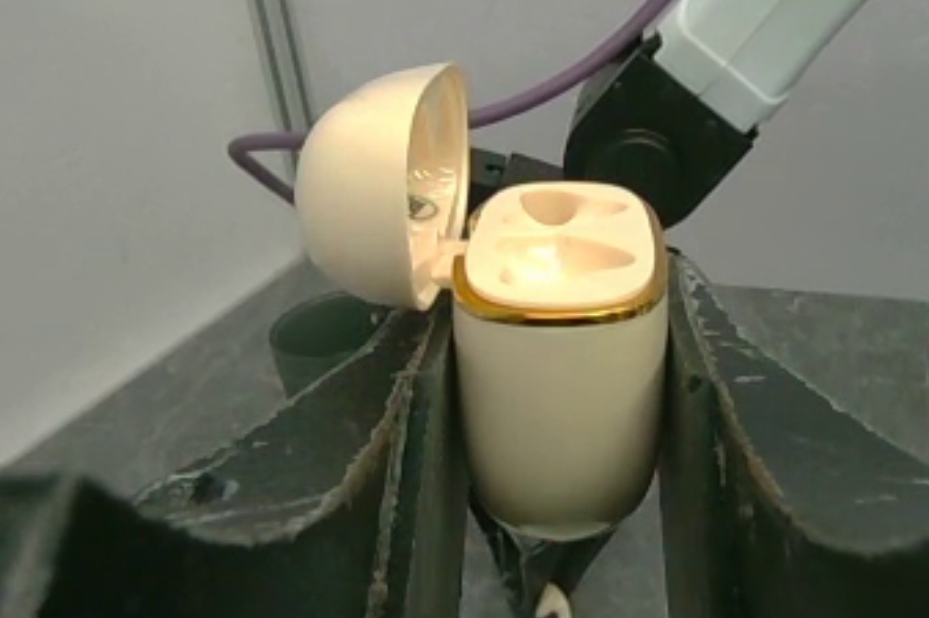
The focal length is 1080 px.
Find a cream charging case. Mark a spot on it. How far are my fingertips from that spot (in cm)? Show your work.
Where the fingertips would meet: pixel (570, 287), depth: about 14.9 cm
Cream charging case: pixel (556, 273), depth: about 11.2 cm
Forward = object depth - fingertip depth = 11.2 - 14.9 = -3.7 cm
Right of the fingertips: about -0.1 cm
Down from the fingertips: about -0.6 cm
Distance = sqrt(forward^2 + right^2 + down^2) = sqrt((-3.7)^2 + (-0.1)^2 + (-0.6)^2) = 3.7 cm
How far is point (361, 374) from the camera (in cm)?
10.4
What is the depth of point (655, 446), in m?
0.11
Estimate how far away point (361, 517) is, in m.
0.07
